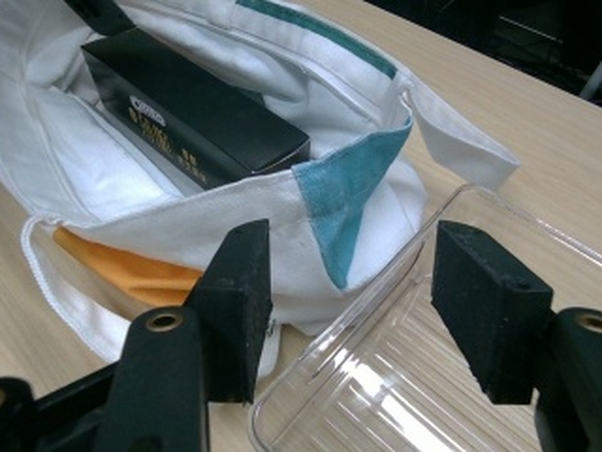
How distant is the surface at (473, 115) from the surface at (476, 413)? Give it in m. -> Close to 0.283 m.
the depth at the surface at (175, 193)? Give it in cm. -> 26.2 cm from the camera.
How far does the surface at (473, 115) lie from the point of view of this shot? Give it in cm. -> Close to 38.6 cm.
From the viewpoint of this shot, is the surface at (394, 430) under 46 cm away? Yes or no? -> yes
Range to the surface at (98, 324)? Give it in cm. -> About 18.0 cm from the camera.
